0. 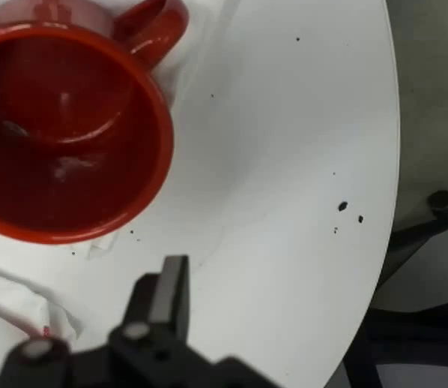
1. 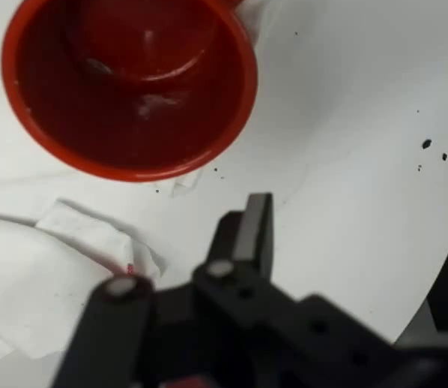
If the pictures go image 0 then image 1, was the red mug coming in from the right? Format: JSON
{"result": "no"}

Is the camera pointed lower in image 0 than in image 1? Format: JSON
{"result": "no"}

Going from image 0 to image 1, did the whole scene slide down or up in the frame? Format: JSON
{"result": "up"}

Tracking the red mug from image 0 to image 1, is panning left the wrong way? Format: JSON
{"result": "yes"}

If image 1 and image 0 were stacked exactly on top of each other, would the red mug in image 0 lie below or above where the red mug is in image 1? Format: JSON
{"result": "below"}

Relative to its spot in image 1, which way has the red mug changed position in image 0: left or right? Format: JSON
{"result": "left"}

